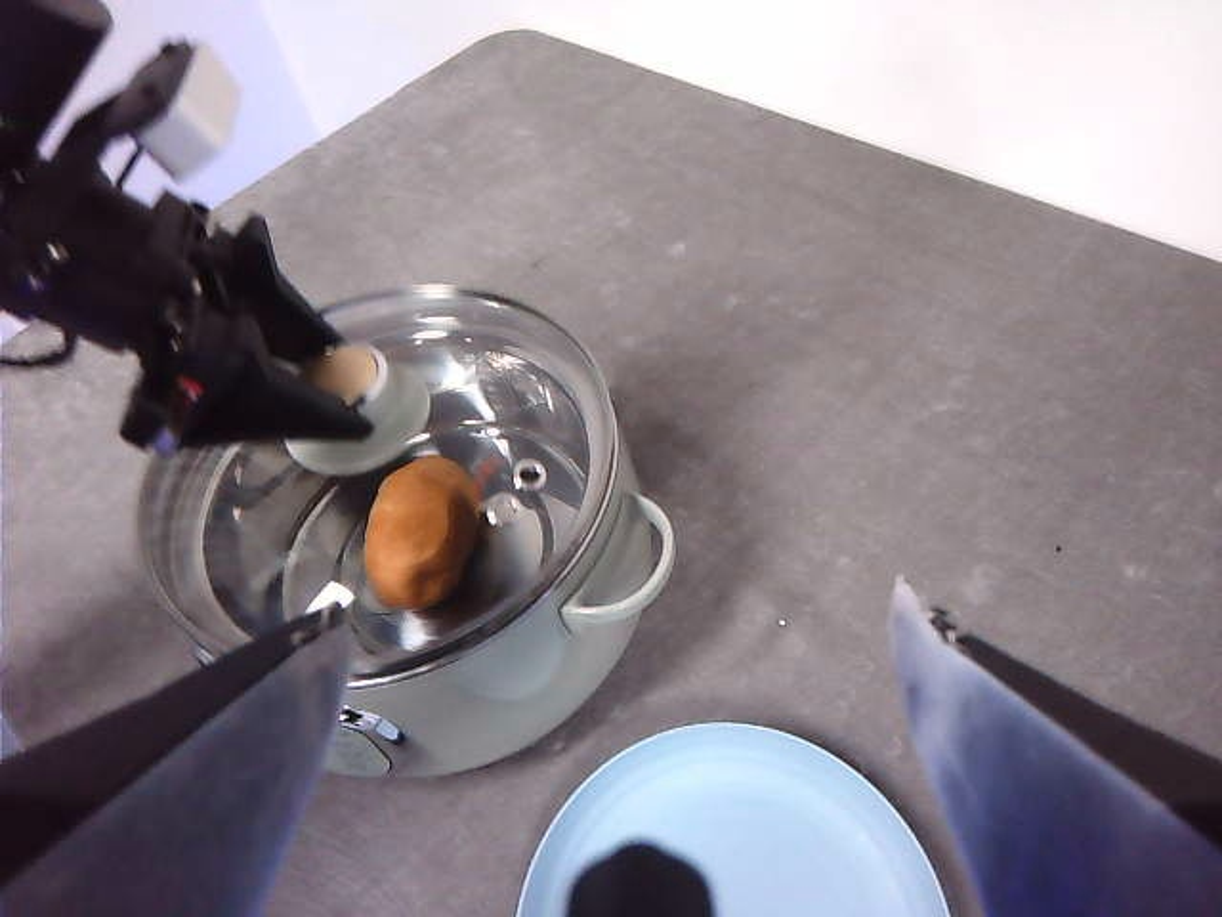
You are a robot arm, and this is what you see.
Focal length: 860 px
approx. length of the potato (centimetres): 9
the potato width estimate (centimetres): 6
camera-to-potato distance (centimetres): 46
